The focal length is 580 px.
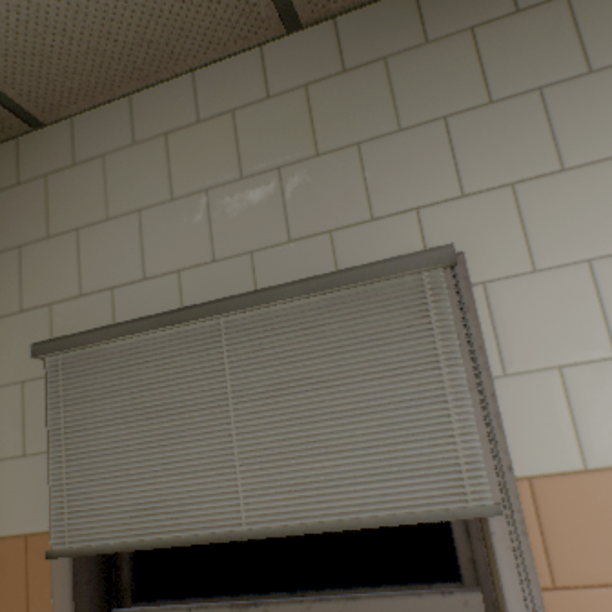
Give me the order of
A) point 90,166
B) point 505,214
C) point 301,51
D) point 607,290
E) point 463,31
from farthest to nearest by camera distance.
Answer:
point 90,166, point 301,51, point 463,31, point 505,214, point 607,290

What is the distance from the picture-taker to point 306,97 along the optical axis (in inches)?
73.3

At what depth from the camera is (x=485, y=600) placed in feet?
4.84

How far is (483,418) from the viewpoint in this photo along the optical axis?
1.42 metres

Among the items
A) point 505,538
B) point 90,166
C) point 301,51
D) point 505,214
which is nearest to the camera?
point 505,538

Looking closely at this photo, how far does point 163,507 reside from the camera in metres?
1.59

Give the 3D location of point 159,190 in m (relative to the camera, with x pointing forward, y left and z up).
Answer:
(1.94, 0.50, 0.38)

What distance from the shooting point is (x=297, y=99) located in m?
1.87

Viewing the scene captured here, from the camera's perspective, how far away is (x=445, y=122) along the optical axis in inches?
67.5

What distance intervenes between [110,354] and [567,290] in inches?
50.8

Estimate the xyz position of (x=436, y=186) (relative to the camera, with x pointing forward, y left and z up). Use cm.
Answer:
(168, -35, 33)

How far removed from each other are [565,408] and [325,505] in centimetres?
63

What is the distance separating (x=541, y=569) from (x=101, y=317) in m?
1.45

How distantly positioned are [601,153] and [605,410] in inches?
25.7

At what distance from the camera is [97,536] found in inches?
63.7

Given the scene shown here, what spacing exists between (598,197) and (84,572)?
180 cm

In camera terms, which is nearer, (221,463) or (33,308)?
(221,463)

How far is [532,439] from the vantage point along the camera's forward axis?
1.45m

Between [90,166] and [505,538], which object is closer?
[505,538]

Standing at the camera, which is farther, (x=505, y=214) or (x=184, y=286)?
(x=184, y=286)

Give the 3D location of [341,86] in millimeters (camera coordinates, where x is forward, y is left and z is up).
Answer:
(1836, -100, 668)

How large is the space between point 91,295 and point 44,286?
0.21 meters

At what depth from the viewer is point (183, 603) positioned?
1.74 m
